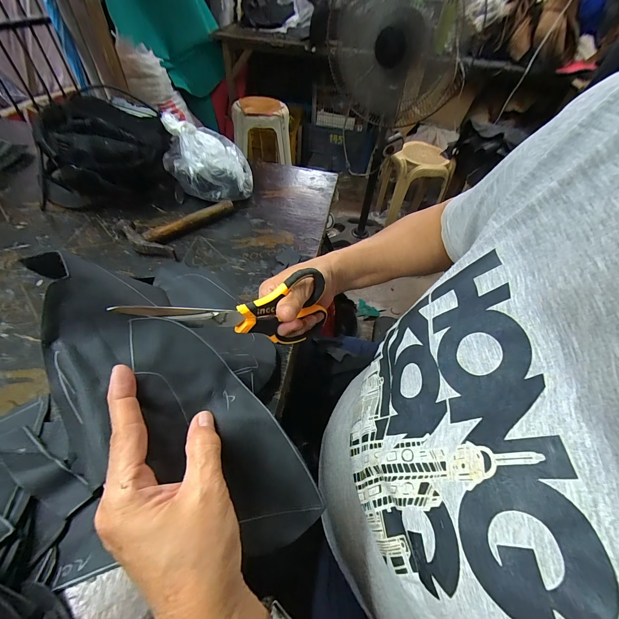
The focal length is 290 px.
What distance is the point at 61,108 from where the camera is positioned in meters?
0.487

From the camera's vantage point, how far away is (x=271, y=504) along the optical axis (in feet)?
0.691

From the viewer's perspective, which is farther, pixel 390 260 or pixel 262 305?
pixel 390 260

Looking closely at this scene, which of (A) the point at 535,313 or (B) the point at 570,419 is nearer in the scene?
(B) the point at 570,419

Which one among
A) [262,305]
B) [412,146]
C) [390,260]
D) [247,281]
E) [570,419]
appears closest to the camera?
[570,419]

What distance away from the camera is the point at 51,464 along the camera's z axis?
0.801ft

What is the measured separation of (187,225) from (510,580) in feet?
1.792

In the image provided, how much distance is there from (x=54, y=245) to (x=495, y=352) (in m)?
0.617

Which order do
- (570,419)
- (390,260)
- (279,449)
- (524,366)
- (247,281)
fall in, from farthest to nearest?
(247,281) → (390,260) → (279,449) → (524,366) → (570,419)

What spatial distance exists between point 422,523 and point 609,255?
6.98 inches

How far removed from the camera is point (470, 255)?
0.748 feet

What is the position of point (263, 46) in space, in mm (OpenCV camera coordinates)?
(-255, -1452, 1589)

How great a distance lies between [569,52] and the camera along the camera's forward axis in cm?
123.6

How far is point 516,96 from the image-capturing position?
1396 mm

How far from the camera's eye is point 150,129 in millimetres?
541

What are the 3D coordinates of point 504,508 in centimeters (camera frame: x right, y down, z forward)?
(9.5, 9.8, 14.1)

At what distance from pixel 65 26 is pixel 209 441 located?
255.8cm

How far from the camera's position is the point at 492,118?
1579mm

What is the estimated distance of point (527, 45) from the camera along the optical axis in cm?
128.1

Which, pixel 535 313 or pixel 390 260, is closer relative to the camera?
pixel 535 313

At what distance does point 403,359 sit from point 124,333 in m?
0.225

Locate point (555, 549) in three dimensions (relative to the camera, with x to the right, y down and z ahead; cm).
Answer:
(10.4, 10.1, 12.1)
